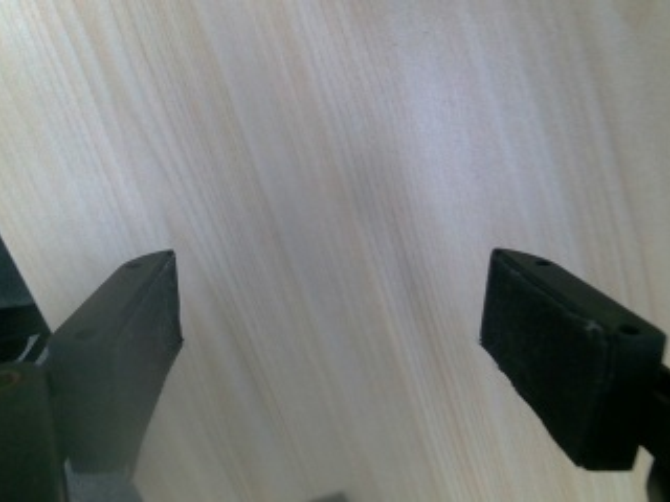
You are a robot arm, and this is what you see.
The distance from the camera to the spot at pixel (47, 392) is 0.06 meters.
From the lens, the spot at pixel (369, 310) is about 0.18 meters away.
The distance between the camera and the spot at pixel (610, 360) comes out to 0.07 meters.
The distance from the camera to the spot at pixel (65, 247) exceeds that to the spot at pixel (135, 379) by 0.10 meters.
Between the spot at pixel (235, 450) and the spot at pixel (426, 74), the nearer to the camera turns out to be the spot at pixel (426, 74).
